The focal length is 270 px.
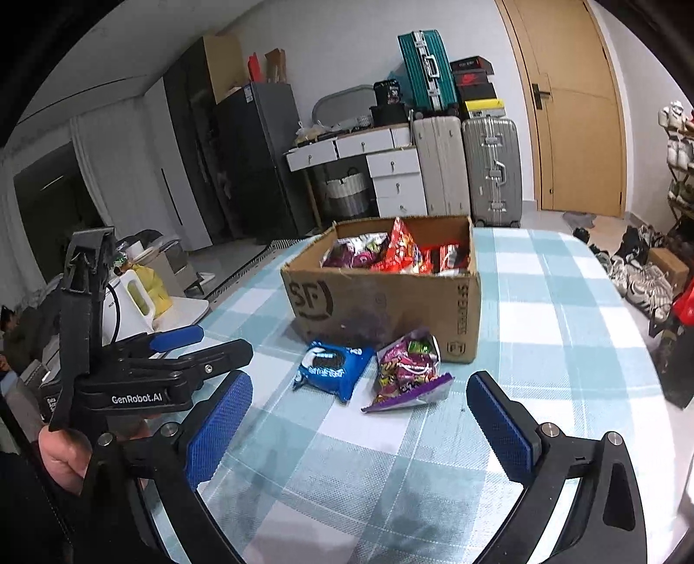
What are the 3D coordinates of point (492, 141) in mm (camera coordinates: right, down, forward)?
(783, -944, 1222)

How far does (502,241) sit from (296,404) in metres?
0.44

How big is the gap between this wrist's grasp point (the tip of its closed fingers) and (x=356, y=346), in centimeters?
15.6

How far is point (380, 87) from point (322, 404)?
6.069 ft

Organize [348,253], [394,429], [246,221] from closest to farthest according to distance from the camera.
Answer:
1. [394,429]
2. [348,253]
3. [246,221]

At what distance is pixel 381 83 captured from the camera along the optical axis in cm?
129.7

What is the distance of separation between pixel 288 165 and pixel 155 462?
2256 mm

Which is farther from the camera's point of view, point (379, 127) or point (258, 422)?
point (379, 127)

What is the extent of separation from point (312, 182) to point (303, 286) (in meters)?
2.00

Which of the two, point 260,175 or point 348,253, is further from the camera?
point 260,175

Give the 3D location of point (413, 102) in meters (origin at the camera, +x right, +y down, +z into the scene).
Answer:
(0.359, -1.330, 1.387)

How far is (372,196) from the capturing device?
190.7cm

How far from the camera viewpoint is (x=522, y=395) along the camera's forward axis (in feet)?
0.65

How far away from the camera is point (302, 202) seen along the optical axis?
2116 millimetres

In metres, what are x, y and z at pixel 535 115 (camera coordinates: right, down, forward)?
(1.333, -1.408, 1.301)

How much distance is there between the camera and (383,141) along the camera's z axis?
1.51m

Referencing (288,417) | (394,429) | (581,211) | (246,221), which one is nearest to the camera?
(394,429)

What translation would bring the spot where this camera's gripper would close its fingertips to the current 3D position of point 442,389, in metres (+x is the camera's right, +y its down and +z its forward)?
(0.063, 0.030, 0.060)

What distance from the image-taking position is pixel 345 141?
1575 millimetres

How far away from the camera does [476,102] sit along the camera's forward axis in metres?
1.21

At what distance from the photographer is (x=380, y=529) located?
0.14m

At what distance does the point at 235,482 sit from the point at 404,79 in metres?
2.02

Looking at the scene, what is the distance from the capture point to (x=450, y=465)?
16.8 cm

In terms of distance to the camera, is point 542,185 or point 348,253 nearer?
point 348,253

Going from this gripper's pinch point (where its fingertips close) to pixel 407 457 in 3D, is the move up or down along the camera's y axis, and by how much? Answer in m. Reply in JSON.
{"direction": "down", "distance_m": 0.087}

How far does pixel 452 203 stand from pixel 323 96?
1.46 meters

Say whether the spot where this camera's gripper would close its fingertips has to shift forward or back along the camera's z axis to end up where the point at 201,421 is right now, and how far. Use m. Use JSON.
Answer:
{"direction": "back", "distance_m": 0.061}
